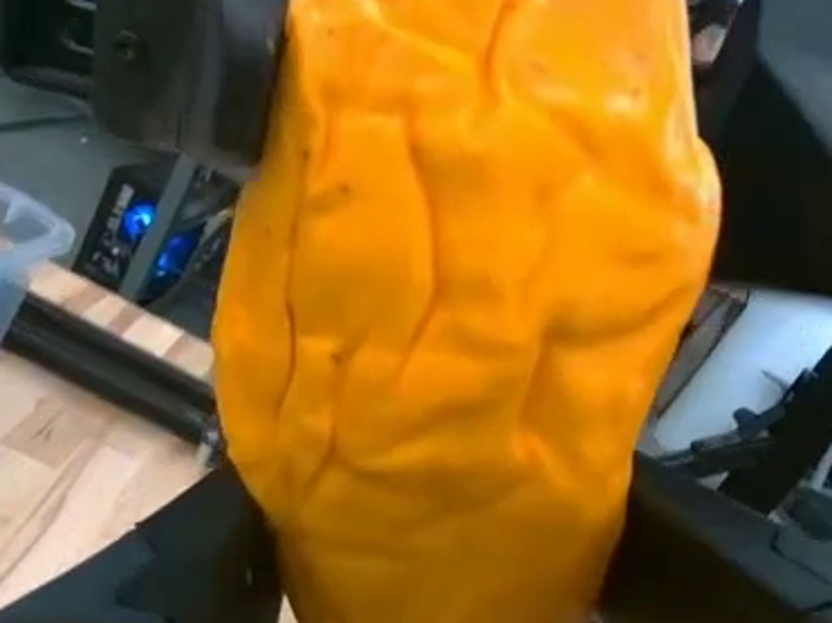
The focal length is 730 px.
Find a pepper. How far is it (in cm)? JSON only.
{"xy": [460, 312], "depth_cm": 7.1}
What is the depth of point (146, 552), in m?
0.068
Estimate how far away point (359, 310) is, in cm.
7.2
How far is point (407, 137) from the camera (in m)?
0.069
